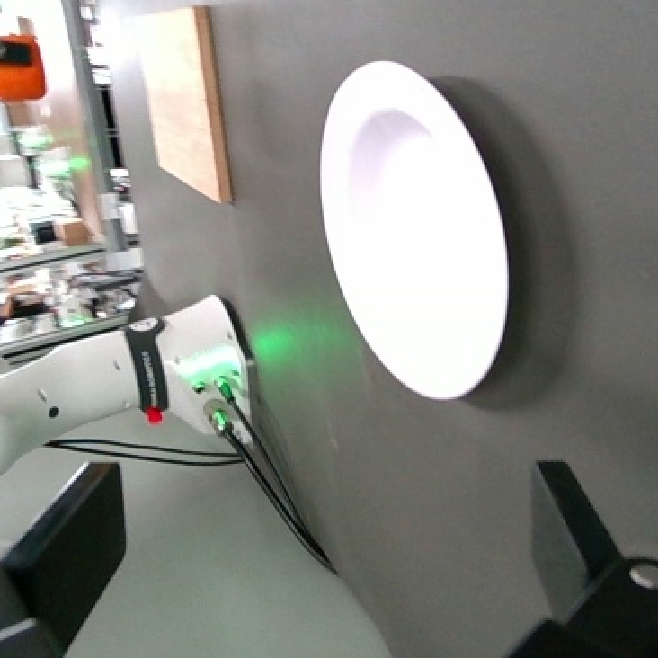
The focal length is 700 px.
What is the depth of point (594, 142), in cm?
33.2
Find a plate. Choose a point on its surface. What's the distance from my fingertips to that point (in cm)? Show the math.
Where the fingertips would meet: pixel (313, 493), depth ≈ 16.4 cm
Plate: pixel (412, 218), depth ≈ 48.0 cm
Forward = object depth − fingertip depth = 48.0 − 16.4 = 31.6 cm
Right of the fingertips ≈ 4.7 cm
Down from the fingertips ≈ -7.5 cm
Distance = √(forward² + right² + down²) = √(31.6² + 4.7² + (-7.5)²) = 32.8 cm
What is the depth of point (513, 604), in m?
0.48
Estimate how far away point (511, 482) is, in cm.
45.4
